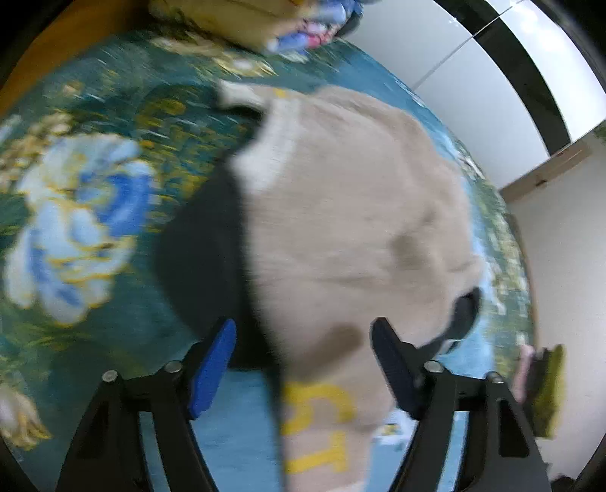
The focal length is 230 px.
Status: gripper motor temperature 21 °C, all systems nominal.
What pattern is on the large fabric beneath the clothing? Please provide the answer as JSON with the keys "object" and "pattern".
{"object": "large fabric", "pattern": "floral"}
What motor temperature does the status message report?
21 °C
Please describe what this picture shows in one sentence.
A beige garment with dark sections and yellow lettering lies on a blue-green floral fabric, with black gripper fingers visible at the bottom of the view.
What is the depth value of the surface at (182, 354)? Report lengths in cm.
About 14 cm.
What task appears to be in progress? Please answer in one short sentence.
The gripper appears to be about to handle or fold a garment.
